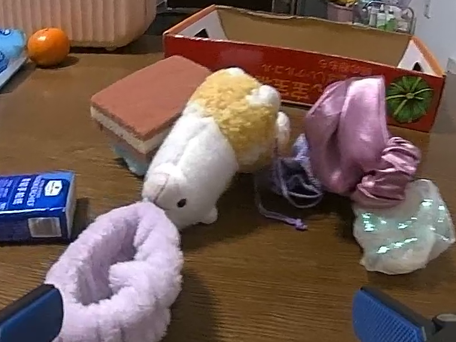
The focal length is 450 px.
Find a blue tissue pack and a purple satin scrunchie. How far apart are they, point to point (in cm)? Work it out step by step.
Blue tissue pack: pixel (20, 207), depth ≈ 28.1 cm
Purple satin scrunchie: pixel (359, 161), depth ≈ 26.2 cm
Difference across the image ≈ 22.0 cm
Depth difference = 28.1 - 26.2 = 1.9 cm
Straight-line distance = √(difference across the image² + depth difference²) = √(22.0² + 1.9²) = 22.1 cm
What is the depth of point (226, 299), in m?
0.259
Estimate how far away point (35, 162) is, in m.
0.385
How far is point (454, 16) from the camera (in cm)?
146.3
